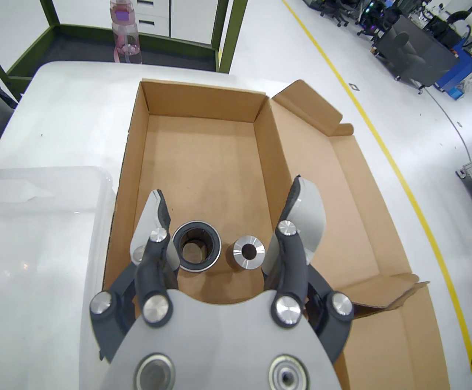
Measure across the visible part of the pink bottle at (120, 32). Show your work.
True size ≈ 7.8 cm
Edges: (112, 33), (137, 31)
Size in pixels = √((137 - 112)² + (33 - 31)²) = 25 px
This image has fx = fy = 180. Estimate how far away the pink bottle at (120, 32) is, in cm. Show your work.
Distance = focal length × true size / size in pixels = 180 × 7.8 / 25 = 56.2 cm
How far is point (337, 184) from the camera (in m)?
0.333
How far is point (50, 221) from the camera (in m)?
0.225
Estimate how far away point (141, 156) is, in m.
0.279
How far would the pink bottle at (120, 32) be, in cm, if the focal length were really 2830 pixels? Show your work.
Distance = focal length × true size / size in pixels = 2830 × 7.8 / 25 = 883.0 cm
